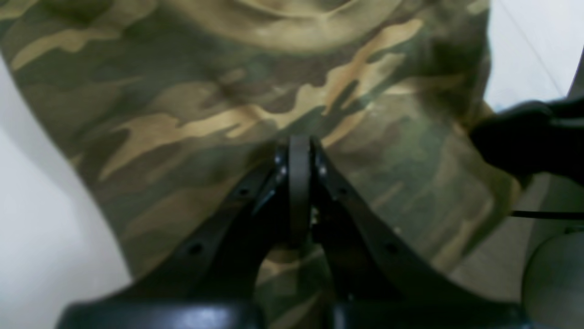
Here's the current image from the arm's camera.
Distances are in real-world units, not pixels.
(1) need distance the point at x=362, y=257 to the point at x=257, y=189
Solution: Roughly 1.6 inches
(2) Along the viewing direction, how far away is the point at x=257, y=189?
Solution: Roughly 3.4 inches
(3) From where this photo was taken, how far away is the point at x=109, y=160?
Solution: Roughly 4.6 inches
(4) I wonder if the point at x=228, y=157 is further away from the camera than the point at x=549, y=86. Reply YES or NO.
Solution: NO
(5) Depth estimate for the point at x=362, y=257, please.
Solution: Roughly 2.6 inches
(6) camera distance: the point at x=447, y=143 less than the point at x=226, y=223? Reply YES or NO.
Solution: NO
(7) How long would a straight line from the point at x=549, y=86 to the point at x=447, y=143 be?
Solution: Roughly 6.5 inches
